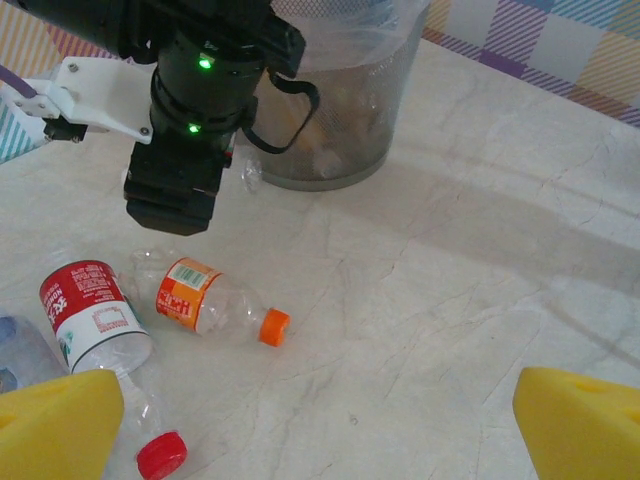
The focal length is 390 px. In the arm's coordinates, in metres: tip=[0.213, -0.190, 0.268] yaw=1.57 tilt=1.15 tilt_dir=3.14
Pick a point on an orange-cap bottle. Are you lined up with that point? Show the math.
Orange-cap bottle: at (187, 290)
Spot straight below the gripper: below the picture
Offset right in the picture ≈ -0.107 m
Offset up in the picture ≈ 0.149 m
Picture right, in the arm's axes = (cos(yaw), sin(yaw)) = (cos(1.57), sin(1.57)) = (0.001, 1.000)
Picture up, in the arm's axes = (-sin(yaw), cos(yaw)) = (-1.000, 0.001)
Move = offset right * picture right + offset up * picture up = -0.107 * (0.001, 1.000) + 0.149 * (-1.000, 0.001) = (-0.149, -0.107) m
New position = tip + move = (0.213, -0.190) + (-0.149, -0.107) = (0.064, -0.297) m
Length of the move = sqrt((-0.149)^2 + (-0.107)^2) = 0.183 m
Lined up (within 0.02 m)? 0.183 >= 0.02, so no
